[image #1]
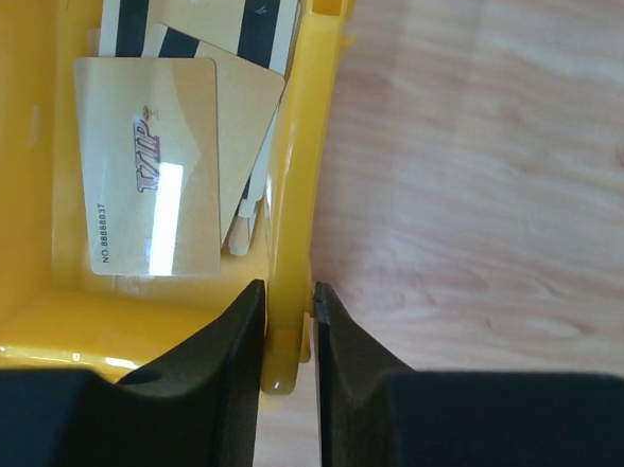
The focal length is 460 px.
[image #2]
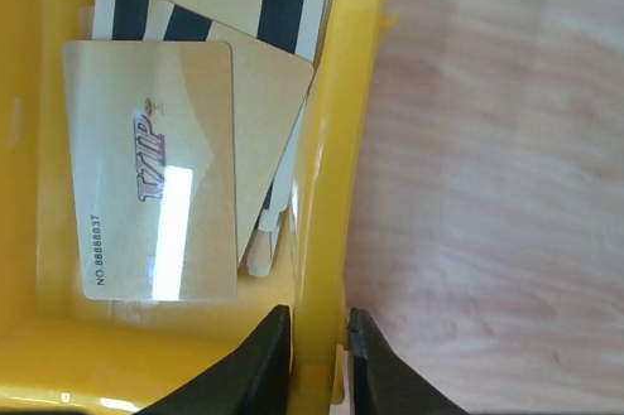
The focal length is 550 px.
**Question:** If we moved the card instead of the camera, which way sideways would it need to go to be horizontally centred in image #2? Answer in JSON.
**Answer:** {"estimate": "right"}

